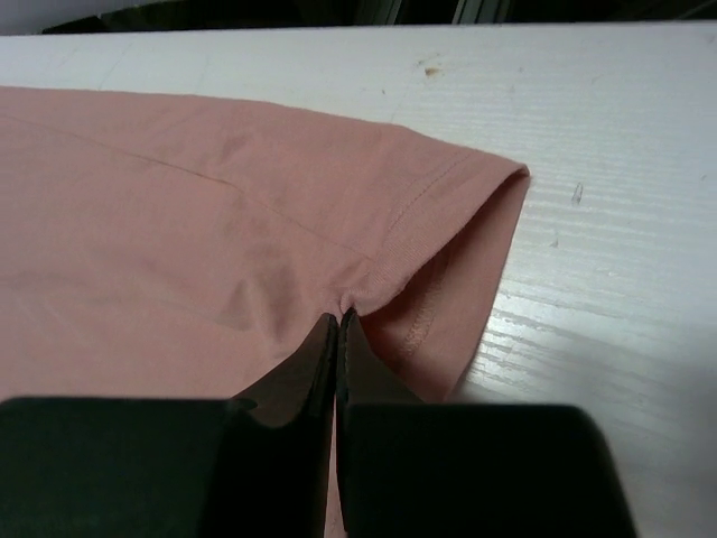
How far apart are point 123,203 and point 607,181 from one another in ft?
0.765

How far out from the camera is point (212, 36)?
0.244m

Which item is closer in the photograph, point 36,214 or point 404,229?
point 404,229

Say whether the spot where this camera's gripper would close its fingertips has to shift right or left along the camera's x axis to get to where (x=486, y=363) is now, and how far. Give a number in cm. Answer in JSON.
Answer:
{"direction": "right", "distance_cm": 5.1}

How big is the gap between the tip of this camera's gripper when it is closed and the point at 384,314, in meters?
0.022

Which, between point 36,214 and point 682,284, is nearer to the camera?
point 682,284

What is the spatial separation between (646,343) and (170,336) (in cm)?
19.1

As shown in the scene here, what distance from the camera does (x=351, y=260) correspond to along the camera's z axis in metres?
0.172

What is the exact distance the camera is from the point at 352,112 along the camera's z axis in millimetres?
197

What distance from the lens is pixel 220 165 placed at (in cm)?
21.7

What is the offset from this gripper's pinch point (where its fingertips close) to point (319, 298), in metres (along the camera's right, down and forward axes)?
(-0.009, -0.007, 0.027)

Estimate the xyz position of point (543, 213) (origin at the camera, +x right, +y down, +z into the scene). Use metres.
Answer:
(0.066, -0.022, 0.156)

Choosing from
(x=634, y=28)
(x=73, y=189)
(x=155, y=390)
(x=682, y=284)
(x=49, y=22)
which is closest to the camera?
(x=682, y=284)

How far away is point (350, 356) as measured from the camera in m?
0.103

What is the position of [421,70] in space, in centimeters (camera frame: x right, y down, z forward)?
(2.7, -8.8, 18.8)

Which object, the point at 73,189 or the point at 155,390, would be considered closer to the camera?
the point at 155,390

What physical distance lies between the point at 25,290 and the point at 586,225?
296 mm

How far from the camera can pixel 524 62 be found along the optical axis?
17.1 cm

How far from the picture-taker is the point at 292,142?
0.665ft

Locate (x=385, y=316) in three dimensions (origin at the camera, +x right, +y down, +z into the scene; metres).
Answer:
(0.010, 0.015, 0.164)

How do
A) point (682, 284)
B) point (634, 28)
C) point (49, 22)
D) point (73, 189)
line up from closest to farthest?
point (682, 284) → point (634, 28) → point (73, 189) → point (49, 22)

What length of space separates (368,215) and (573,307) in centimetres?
8.2

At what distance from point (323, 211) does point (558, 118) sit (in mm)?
98

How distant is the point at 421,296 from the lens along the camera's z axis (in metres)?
0.162

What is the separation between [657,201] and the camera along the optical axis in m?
0.143

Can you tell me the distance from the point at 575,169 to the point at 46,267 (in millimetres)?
281

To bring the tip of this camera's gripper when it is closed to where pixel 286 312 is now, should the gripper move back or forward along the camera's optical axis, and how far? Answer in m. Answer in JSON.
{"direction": "forward", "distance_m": 0.033}
